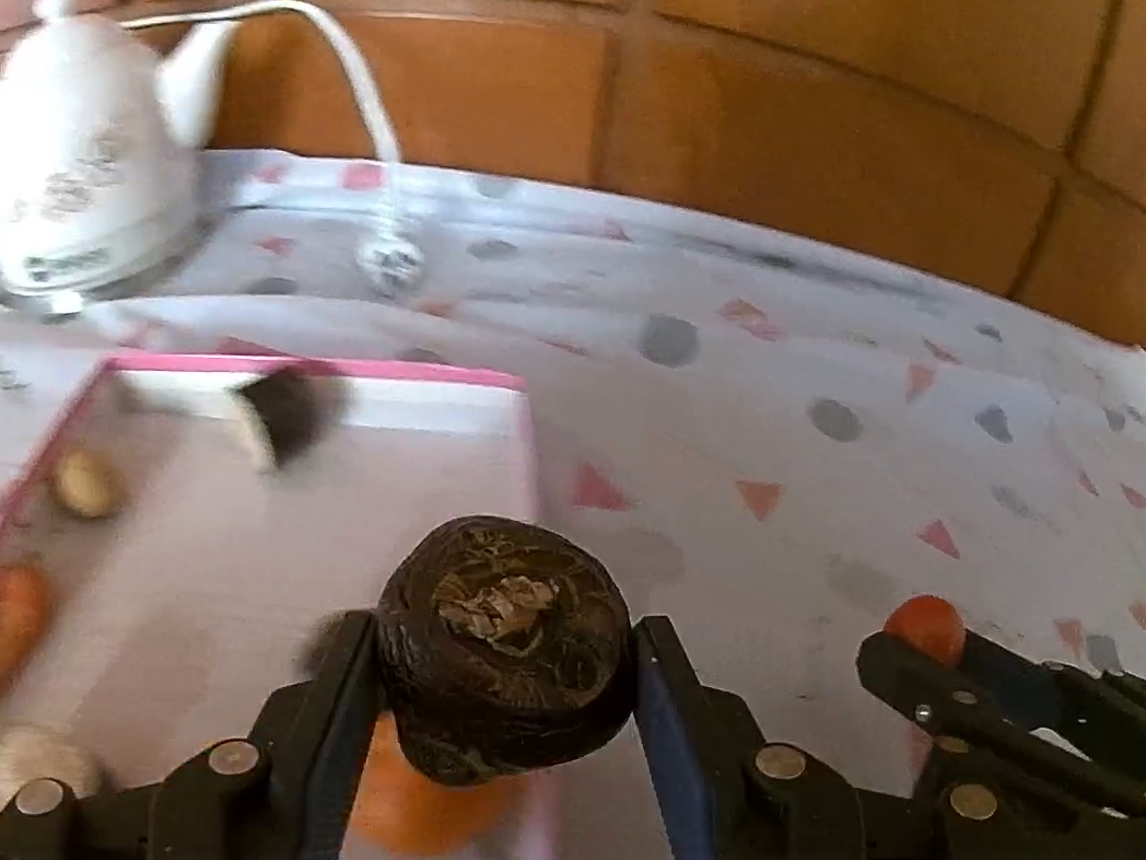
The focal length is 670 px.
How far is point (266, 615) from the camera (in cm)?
20.6
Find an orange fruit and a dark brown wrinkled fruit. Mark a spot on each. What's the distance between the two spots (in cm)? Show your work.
Orange fruit: pixel (418, 817), depth ≈ 13.8 cm
Dark brown wrinkled fruit: pixel (507, 661), depth ≈ 10.0 cm
Difference in the image plane ≈ 5.6 cm
Depth difference = 13.8 - 10.0 = 3.8 cm
Distance = sqrt(difference in the image plane^2 + depth difference^2) = sqrt(5.6^2 + 3.8^2) = 6.8 cm
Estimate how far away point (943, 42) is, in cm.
33.6
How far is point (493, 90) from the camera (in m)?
0.414
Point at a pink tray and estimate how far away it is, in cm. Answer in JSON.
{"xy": [517, 456], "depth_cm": 24.1}
